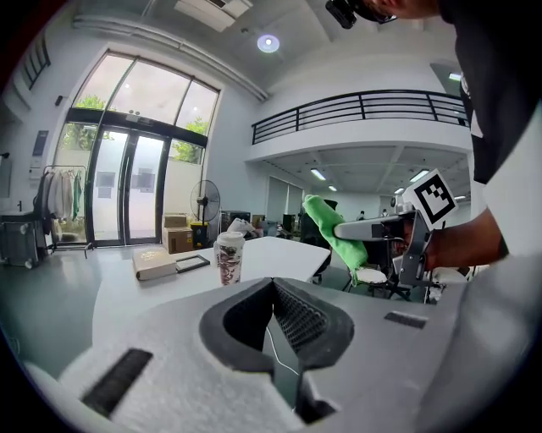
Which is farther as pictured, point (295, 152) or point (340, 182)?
point (340, 182)

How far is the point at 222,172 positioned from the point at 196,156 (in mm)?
809

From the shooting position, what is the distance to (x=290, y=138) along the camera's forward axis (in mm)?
2791

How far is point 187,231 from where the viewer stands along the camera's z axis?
7.037ft

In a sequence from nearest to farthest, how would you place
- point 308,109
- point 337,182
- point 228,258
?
point 228,258 < point 308,109 < point 337,182

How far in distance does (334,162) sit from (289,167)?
66.29 inches

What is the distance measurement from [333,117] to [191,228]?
153.15 inches

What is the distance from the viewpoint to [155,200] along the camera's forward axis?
7.212 ft

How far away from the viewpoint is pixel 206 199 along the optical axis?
2.26 m

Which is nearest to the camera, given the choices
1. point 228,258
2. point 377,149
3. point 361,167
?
point 228,258

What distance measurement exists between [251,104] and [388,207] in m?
6.92

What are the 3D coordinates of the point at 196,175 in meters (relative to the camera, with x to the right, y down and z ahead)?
(-1.893, -1.013, 2.914)

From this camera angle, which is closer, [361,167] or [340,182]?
[361,167]

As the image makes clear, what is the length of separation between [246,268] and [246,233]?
1900 millimetres

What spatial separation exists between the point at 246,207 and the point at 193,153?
214.0 centimetres

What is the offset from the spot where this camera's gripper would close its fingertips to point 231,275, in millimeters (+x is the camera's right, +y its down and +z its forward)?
(-133, 138, 263)

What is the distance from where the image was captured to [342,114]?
2.10m

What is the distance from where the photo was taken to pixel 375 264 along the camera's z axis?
0.18m

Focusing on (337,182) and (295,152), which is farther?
(337,182)

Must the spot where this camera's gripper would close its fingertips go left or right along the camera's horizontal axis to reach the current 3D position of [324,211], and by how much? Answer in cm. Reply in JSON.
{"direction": "right", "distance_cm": 8.3}

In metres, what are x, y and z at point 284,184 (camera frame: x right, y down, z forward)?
(0.560, -1.315, 5.416)

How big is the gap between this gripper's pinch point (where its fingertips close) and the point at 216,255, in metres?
0.35

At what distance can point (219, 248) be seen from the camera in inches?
14.61

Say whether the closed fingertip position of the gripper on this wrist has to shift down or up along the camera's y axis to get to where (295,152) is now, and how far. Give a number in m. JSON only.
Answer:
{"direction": "up", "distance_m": 1.572}

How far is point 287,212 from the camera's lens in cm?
578.2

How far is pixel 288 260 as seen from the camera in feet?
2.20

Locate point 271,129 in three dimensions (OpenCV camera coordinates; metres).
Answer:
(0.008, -2.501, 3.326)
